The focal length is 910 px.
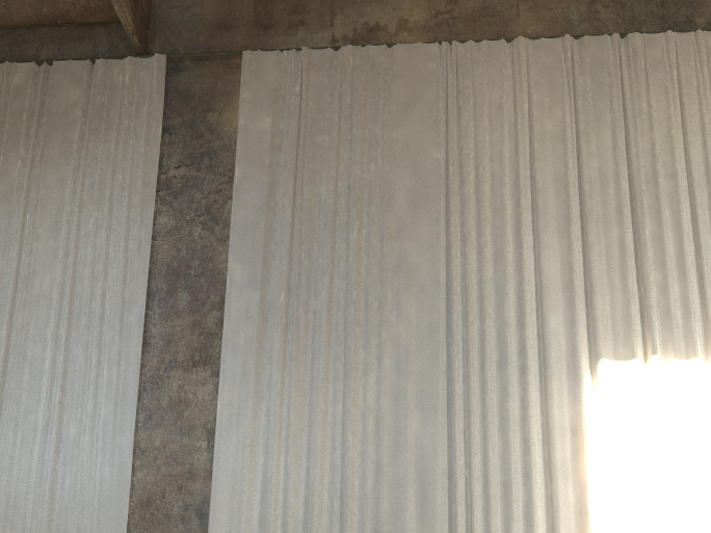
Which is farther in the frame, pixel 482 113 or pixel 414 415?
pixel 482 113

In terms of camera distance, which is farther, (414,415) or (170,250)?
(170,250)

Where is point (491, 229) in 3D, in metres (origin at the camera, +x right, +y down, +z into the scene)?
(1.56, -0.42, 10.69)

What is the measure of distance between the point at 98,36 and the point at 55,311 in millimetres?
3980

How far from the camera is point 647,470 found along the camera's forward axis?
30.4ft

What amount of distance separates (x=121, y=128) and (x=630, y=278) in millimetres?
6434

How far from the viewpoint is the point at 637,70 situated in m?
11.4

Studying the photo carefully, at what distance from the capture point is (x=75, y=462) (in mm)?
9850

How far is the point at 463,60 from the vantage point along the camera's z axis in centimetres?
1170

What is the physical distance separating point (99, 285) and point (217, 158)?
2.17 meters

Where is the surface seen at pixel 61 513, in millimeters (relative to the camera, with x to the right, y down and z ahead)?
(-3172, 2653, 9609)

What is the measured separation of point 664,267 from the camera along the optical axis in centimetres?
1026

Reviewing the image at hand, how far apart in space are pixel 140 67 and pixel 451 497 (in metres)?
6.75

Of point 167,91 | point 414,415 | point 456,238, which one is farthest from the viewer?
point 167,91

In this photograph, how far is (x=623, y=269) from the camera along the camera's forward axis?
10.3 metres

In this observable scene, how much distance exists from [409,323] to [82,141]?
4767 mm

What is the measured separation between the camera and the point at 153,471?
32.5 ft

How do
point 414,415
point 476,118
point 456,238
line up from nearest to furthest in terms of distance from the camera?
point 414,415, point 456,238, point 476,118

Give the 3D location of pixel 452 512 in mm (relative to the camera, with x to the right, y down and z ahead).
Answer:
(1016, 2557, 9272)

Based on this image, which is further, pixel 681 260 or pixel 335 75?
pixel 335 75

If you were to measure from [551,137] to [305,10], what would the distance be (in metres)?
3.71

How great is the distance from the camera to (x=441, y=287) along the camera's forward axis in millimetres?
10390

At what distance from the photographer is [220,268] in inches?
431
